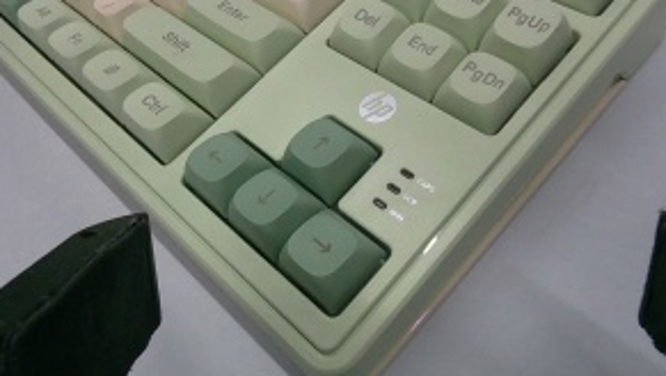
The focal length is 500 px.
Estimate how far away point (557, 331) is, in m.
0.121
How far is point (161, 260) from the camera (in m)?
0.144
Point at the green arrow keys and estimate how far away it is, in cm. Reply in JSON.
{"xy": [284, 200], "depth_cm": 11.4}
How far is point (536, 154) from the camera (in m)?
0.122
